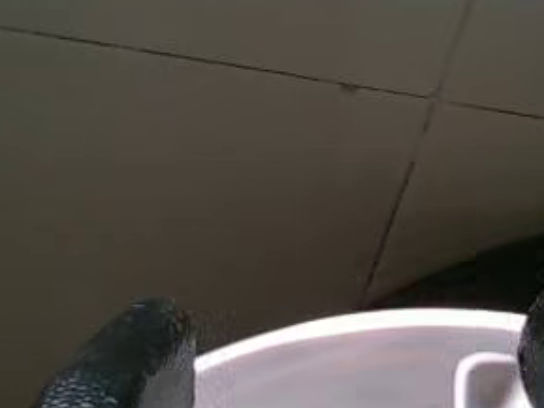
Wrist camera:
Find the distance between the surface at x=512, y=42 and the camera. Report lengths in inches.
9.4
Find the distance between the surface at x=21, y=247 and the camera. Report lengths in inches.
12.7
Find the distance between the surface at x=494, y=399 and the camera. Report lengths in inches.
5.2
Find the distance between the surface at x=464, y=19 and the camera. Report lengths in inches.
9.2
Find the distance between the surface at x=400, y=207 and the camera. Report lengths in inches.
11.4
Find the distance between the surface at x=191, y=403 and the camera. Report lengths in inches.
4.4
